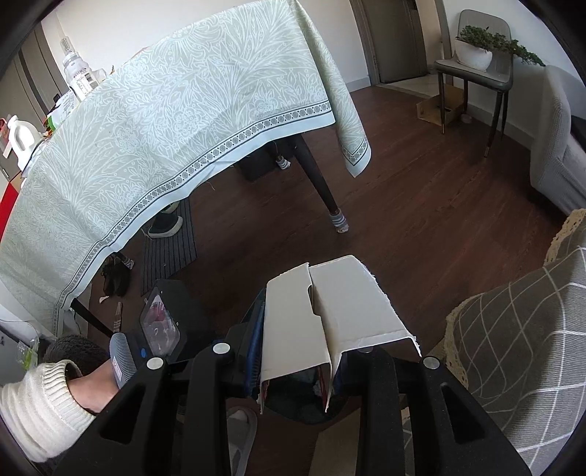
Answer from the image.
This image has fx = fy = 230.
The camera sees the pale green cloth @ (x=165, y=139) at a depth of 300 millimetres.
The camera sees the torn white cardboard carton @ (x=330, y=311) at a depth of 96 millimetres.
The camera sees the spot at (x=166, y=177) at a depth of 341 millimetres.
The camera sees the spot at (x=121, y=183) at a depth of 318 millimetres.
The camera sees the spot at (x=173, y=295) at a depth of 206 millimetres.
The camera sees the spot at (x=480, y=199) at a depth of 659 millimetres.
